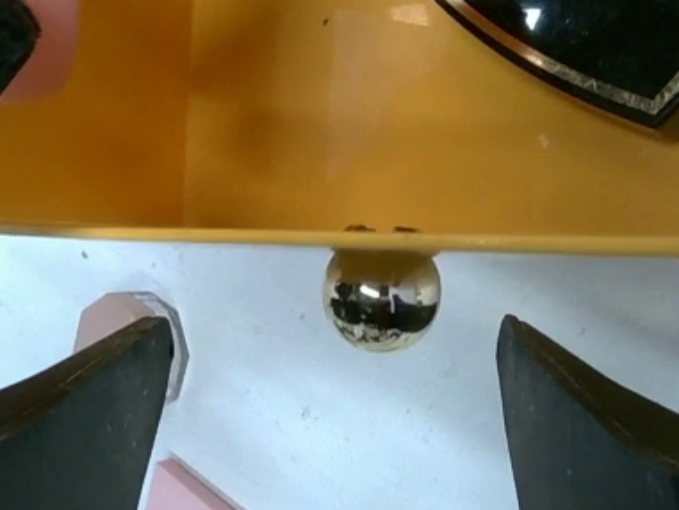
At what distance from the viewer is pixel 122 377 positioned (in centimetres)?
12.4

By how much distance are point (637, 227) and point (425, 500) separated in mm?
183

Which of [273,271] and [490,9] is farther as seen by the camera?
[273,271]

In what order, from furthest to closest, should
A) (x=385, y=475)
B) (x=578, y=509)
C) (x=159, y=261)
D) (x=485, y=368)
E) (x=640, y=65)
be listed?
(x=159, y=261)
(x=385, y=475)
(x=485, y=368)
(x=640, y=65)
(x=578, y=509)

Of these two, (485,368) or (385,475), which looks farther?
(385,475)

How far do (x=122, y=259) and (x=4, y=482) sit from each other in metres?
0.347

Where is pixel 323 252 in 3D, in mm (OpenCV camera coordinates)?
(-7, -1, 320)

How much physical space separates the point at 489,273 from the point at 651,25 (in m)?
0.155

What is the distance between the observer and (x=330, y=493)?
1.040 ft

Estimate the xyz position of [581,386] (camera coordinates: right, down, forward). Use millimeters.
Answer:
(37, 20, 104)

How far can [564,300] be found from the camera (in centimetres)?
25.0

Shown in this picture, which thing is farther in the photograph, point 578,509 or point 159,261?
point 159,261

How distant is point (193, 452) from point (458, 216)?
26.6cm

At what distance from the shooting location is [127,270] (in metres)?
0.416

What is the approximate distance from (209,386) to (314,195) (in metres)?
0.208

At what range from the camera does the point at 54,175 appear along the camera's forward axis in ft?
0.626

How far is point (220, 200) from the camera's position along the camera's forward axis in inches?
8.41

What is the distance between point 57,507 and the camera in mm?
98

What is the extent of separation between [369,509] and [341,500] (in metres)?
0.016

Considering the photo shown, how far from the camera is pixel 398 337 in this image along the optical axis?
130mm

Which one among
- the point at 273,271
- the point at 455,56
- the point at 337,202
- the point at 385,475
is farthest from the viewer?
the point at 273,271

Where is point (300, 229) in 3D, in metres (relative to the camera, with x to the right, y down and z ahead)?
(-0.011, -0.007, 0.193)

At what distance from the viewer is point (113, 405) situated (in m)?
0.119
